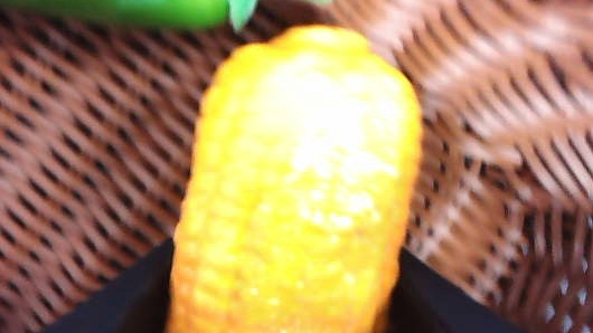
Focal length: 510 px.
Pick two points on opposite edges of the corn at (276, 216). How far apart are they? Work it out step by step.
Real span ≈ 4.1 cm
Endpoints: (183, 198), (403, 241)
Span in pixels = sqrt((403 - 183)^2 + (241 - 198)^2) = 224 px
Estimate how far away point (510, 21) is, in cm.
9.8
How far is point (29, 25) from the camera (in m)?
0.137
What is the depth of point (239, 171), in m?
0.086
